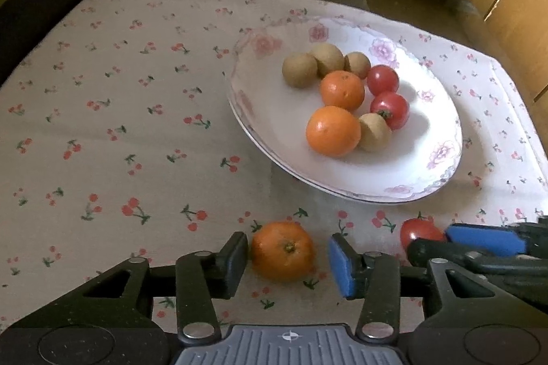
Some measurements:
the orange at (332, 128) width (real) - 3.4 centimetres.
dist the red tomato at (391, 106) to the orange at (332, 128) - 5.7 centimetres.
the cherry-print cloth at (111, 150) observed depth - 17.7 centimetres.
